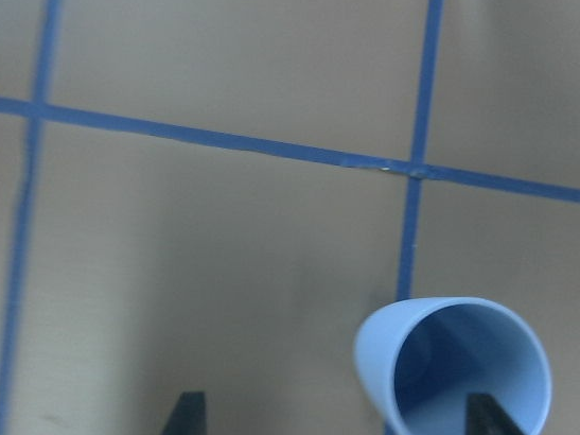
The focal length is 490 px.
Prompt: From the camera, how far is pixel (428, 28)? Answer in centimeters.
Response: 39 centimeters

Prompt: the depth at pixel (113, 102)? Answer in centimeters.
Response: 36 centimeters

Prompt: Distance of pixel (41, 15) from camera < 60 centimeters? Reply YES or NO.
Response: YES

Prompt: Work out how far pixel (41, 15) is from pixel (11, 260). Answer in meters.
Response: 0.18 meters

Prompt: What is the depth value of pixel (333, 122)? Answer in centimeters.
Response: 37 centimeters

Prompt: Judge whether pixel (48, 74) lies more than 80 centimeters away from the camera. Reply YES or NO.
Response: NO

